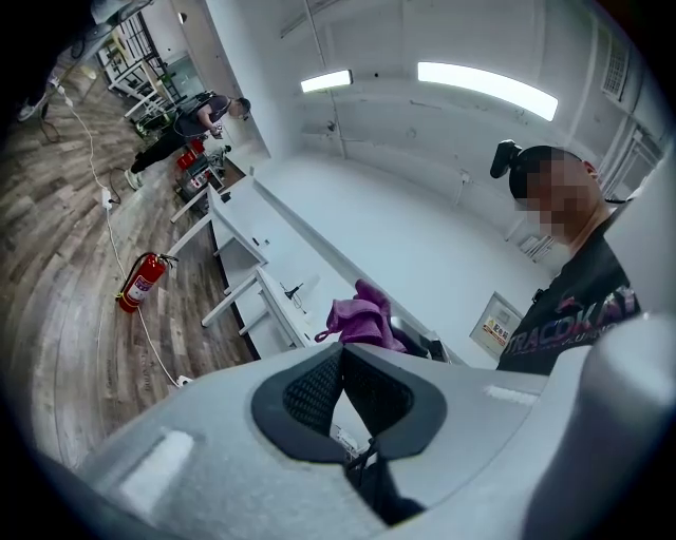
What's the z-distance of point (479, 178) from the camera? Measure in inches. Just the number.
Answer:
55.9
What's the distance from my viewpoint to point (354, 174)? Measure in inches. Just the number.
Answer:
96.1
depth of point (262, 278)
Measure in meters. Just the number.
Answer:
1.168
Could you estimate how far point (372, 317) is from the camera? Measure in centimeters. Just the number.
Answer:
17.7
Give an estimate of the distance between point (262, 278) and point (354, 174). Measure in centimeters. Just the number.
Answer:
223.4
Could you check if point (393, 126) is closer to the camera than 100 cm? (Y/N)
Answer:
N
